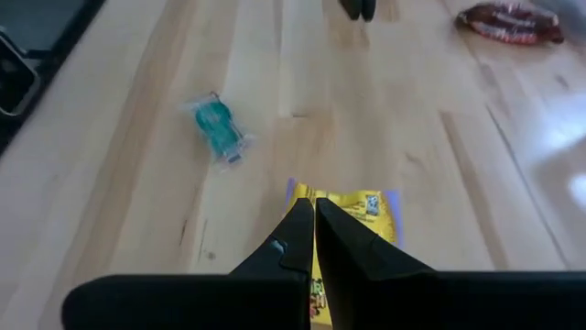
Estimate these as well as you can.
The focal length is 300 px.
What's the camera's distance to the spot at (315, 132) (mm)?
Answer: Approximately 225 millimeters.
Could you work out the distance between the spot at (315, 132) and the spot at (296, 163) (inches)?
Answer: About 1.3 inches, straight-line.
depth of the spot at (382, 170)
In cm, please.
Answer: Approximately 20.8 centimeters.
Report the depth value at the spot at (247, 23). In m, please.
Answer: Roughly 0.302 meters from the viewpoint.
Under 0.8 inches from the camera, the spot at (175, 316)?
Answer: Nope.
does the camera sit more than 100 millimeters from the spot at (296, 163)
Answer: Yep.
